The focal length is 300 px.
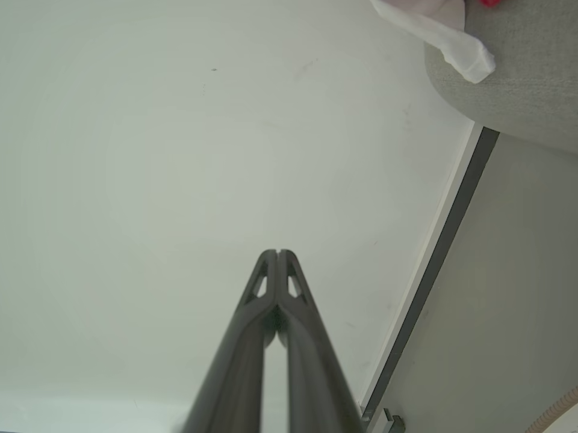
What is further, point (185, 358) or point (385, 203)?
point (185, 358)

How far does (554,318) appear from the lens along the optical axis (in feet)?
1.525

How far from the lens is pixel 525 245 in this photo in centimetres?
54.1

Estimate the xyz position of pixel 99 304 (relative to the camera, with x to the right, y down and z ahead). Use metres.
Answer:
(-0.497, 0.230, 0.731)

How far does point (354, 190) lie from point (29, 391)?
1174mm

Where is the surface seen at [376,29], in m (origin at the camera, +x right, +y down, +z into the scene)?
(0.152, -0.324, 0.531)

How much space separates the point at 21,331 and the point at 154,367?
0.374 metres

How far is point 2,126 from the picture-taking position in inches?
21.62

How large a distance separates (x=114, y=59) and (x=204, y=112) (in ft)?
0.574

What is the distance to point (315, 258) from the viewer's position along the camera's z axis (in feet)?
2.333

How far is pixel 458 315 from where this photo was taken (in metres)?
0.684

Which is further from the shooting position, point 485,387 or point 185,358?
point 185,358

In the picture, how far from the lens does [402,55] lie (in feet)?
1.802

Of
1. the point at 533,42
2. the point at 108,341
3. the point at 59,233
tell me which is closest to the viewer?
the point at 533,42

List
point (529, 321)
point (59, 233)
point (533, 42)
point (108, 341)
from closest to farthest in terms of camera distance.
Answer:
point (533, 42), point (529, 321), point (59, 233), point (108, 341)

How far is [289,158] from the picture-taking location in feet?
2.008

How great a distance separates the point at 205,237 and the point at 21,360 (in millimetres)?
720

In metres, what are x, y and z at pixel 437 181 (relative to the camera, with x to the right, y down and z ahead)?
(0.323, -0.075, 0.651)

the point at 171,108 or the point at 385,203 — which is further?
the point at 385,203

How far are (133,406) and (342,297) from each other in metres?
0.791

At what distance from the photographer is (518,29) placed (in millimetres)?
201

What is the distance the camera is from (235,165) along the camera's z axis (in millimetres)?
612

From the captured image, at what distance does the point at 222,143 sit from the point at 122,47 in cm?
23.0
